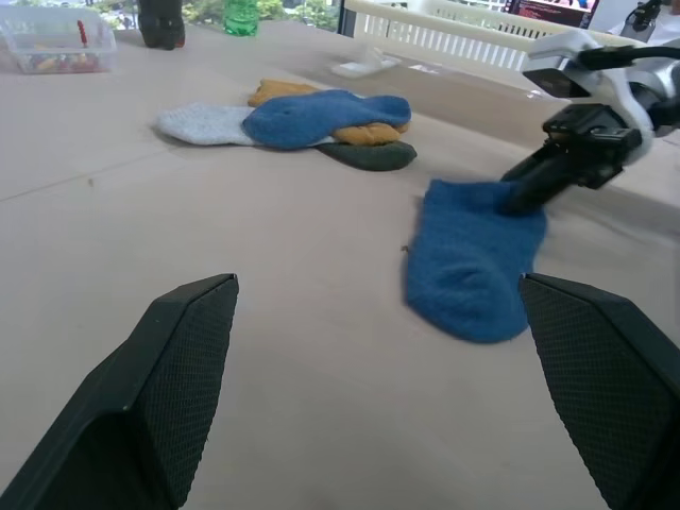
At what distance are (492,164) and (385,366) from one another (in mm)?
284

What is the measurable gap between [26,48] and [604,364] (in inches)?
23.54

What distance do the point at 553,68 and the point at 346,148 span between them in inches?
6.48

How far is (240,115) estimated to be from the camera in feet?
1.30

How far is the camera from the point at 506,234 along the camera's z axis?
0.933 feet

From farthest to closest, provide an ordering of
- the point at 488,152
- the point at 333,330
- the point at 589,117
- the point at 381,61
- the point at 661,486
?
1. the point at 381,61
2. the point at 488,152
3. the point at 589,117
4. the point at 333,330
5. the point at 661,486

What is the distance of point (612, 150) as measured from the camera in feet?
0.91

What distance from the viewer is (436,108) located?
52.5 cm

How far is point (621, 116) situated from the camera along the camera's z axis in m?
0.29

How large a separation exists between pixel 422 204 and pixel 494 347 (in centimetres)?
14.3

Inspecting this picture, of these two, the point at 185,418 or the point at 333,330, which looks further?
the point at 333,330

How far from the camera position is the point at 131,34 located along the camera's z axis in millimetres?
628

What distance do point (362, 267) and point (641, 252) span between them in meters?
0.22

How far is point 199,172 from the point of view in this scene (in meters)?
0.31

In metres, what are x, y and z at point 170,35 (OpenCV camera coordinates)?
(-0.229, -0.302, 0.566)

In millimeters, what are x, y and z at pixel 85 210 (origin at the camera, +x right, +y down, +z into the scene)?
(-154, -28, 253)

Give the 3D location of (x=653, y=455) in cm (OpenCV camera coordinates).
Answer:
(4.6, 2.9, 6.0)

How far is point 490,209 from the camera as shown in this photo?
30.2cm

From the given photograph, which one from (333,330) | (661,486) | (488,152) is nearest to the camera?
(661,486)

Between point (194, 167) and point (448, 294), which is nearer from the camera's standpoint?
point (448, 294)

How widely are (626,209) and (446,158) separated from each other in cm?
16.0

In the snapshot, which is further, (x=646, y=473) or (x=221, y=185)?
(x=221, y=185)

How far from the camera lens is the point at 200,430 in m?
0.08
